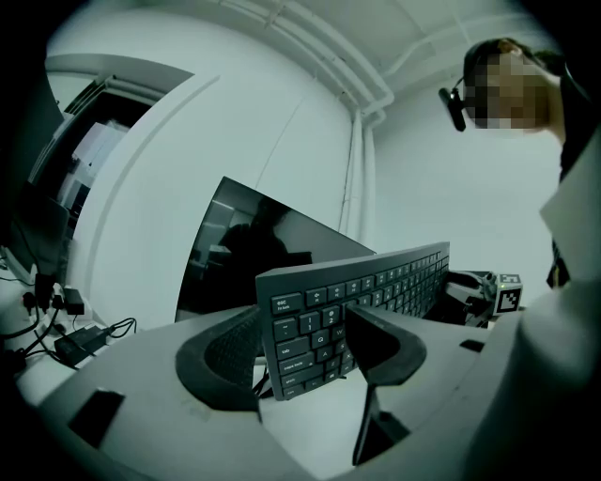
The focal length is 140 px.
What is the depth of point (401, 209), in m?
0.970
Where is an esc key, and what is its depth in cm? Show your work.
Location: (284, 304)
Opposite edges: (271, 306), (301, 300)
Apparent span = sqrt((301 - 271)**2 + (306 - 300)**2) = 31 px
True span ~ 2.0 cm
Depth = focal length * true span / apparent span = 140 * 2.0 / 31 = 9.0 cm
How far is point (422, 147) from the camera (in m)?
0.942
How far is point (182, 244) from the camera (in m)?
0.374
